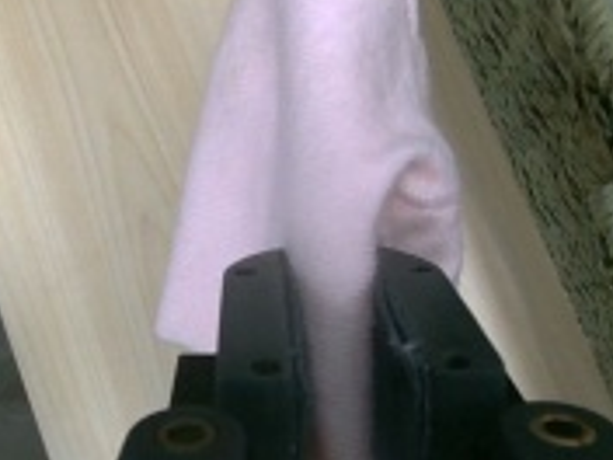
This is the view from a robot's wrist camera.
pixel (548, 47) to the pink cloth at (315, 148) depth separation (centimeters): 6.7
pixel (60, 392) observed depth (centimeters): 28.6
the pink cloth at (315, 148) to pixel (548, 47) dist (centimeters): 9.2
